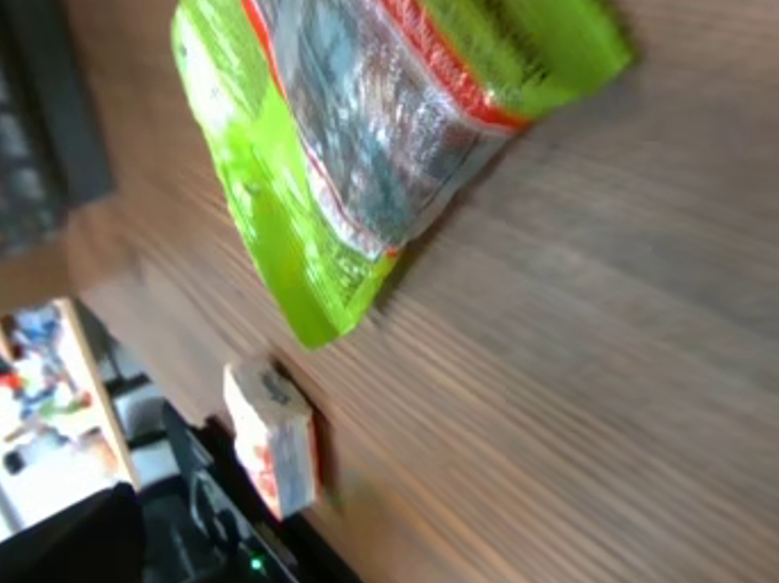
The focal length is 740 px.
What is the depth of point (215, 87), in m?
0.280
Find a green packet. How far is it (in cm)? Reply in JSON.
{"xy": [392, 23], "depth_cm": 15.8}
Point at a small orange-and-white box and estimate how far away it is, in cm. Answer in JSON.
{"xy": [269, 411], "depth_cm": 35.6}
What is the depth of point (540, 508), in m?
0.237
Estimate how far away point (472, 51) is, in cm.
15.1
